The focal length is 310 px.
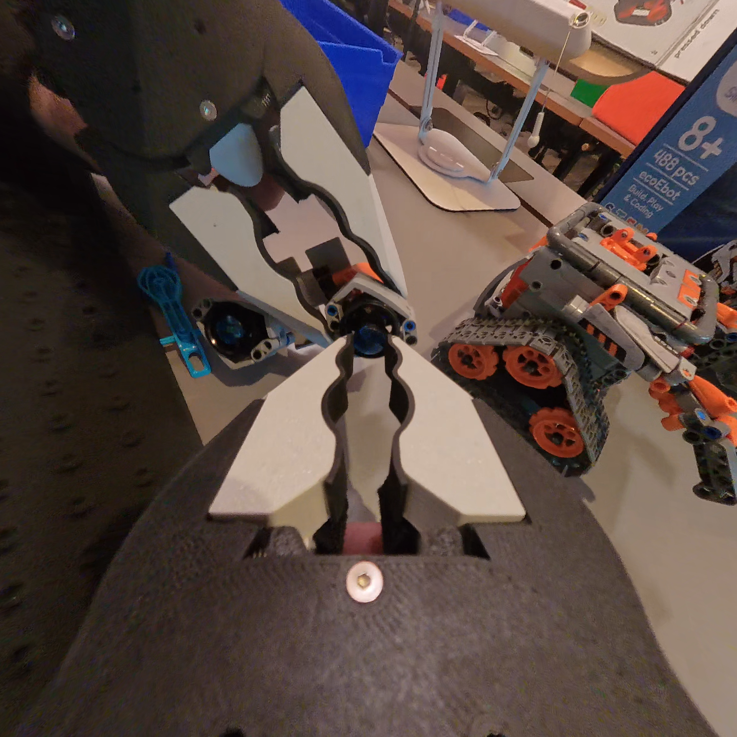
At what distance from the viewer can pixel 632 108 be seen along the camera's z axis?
124.6 cm

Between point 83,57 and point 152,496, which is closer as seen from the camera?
point 83,57

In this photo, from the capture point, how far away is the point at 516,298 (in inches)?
9.00

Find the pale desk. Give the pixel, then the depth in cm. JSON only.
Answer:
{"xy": [658, 558], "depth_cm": 20.8}

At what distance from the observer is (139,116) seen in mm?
111

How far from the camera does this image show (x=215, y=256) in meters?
0.138

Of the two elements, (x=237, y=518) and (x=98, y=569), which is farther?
(x=98, y=569)

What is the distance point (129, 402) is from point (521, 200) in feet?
1.801

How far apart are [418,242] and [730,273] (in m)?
0.265

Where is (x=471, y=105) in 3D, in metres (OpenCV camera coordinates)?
(0.823, -2.106, 2.479)

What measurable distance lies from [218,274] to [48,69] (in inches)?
3.05

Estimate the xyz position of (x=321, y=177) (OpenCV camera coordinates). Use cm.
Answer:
(-2.1, -8.4, 13.6)

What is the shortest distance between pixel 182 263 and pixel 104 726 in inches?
10.58

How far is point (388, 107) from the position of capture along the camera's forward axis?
1.790 feet

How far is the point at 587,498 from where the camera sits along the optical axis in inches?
8.65

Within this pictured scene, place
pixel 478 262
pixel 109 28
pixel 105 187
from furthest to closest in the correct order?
pixel 478 262
pixel 105 187
pixel 109 28

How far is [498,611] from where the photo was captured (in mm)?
46

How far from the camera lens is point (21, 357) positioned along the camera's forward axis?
15.9cm
